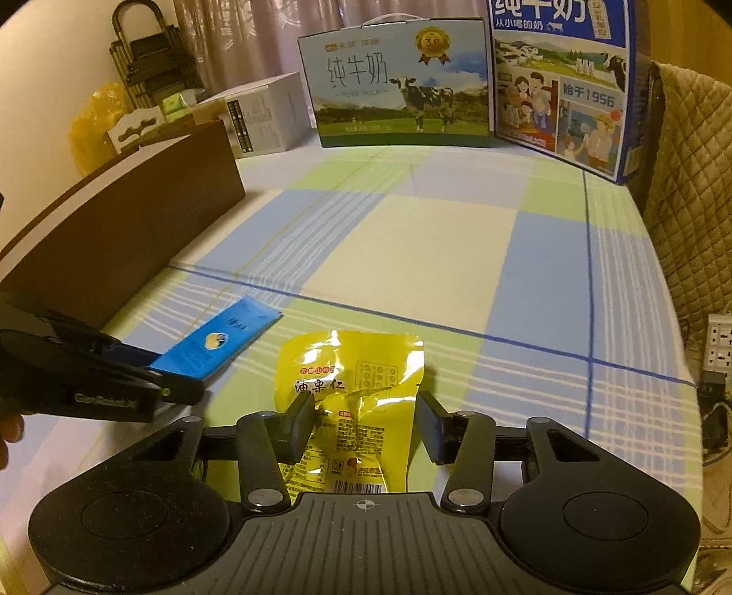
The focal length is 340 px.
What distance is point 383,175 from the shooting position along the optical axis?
0.407 meters

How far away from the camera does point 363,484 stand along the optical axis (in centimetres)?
13.4

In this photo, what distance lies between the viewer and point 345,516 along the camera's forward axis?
0.053m

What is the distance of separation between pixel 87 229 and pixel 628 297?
19.07 inches

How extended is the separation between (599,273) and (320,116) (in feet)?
1.526

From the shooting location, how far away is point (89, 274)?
0.842 ft

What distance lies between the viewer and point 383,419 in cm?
14.4

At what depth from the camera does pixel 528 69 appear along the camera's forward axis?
343 mm

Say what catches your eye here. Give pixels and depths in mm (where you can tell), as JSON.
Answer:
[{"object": "yellow snack packet", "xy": [352, 389], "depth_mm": 150}, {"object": "blue picture box", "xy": [562, 82], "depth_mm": 315}, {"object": "quilted chair", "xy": [690, 182]}, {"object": "white box", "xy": [265, 113], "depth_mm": 495}]

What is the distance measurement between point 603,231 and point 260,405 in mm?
338

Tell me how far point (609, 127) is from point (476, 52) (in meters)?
0.199

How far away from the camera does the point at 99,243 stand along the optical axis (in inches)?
10.16

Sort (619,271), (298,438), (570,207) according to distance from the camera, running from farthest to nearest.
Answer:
(570,207)
(619,271)
(298,438)

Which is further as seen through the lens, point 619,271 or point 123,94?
point 123,94

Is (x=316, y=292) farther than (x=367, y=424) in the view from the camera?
Yes

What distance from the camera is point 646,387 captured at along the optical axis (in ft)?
0.522

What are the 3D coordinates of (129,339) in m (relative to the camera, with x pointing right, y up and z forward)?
(-0.224, -0.023, 0.264)

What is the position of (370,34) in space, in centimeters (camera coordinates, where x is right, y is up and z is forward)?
(0.5, 39.3, 35.7)
